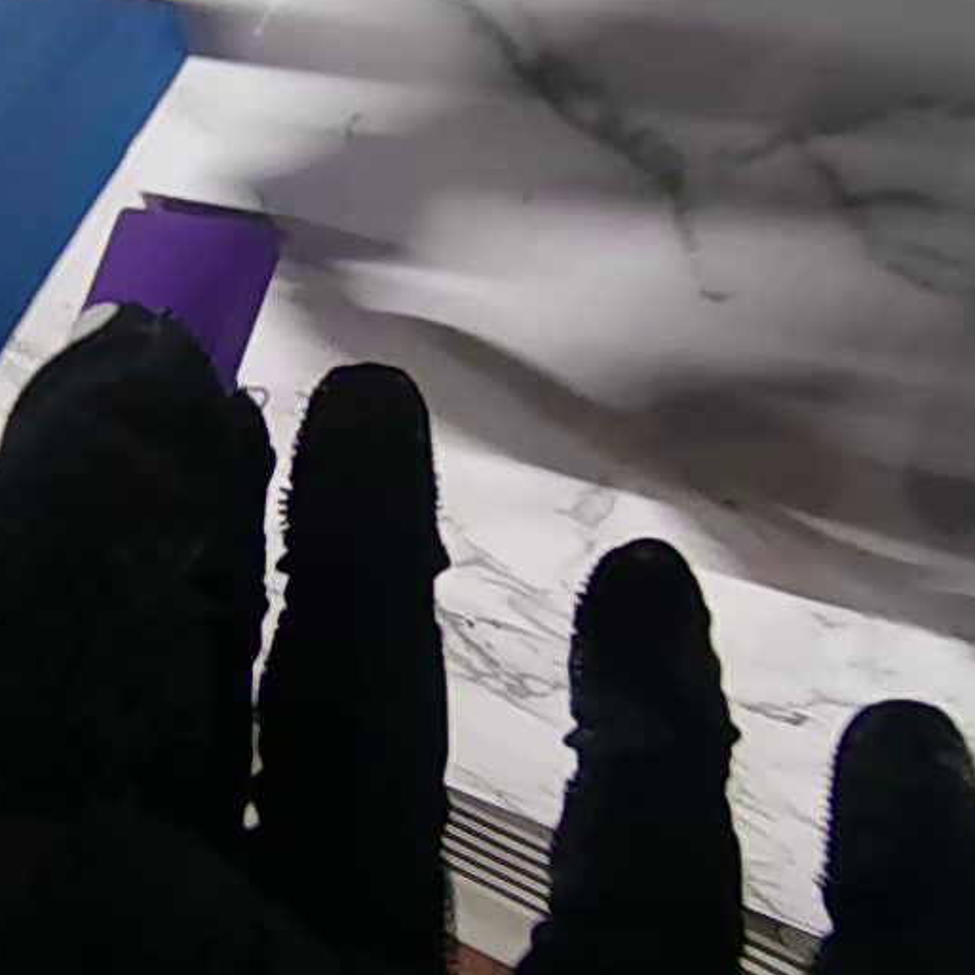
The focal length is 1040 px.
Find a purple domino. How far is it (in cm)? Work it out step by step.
Location: (191, 257)
Edge pixels: (107, 250), (261, 305)
Size in the image = sqrt((261 - 107)**2 + (305 - 250)**2) = 164 px
Real size ~ 1.9 cm
Depth = focal length * real size / size in the image = 1040 * 1.9 / 164 = 12.0 cm
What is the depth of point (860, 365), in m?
0.100
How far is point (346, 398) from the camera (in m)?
0.110
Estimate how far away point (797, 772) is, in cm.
23.0
